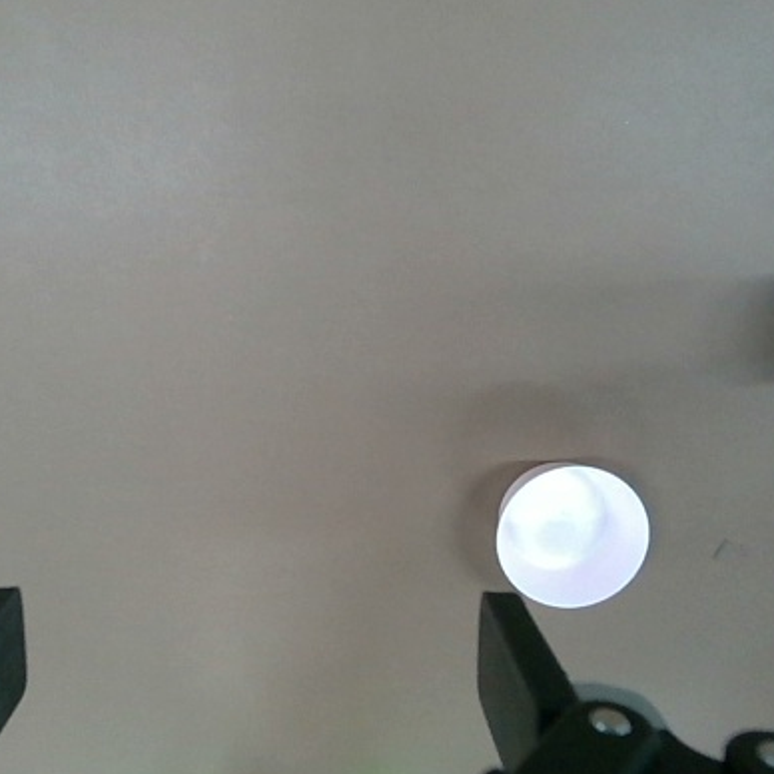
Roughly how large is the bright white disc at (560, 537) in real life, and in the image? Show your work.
Real size ≈ 12.2 cm
Opposite edges: (495, 537), (649, 537)
Size in the image = 649 - 495 = 154 px
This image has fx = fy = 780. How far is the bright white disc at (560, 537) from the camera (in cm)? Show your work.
Distance = focal length * real size / size in the image = 780 * 12.2 / 154 = 61.8 cm
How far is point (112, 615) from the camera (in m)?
0.670
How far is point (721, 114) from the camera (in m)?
0.574
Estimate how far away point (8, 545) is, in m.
0.662
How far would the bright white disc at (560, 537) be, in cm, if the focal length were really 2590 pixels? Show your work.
Distance = focal length * real size / size in the image = 2590 * 12.2 / 154 = 205.2 cm
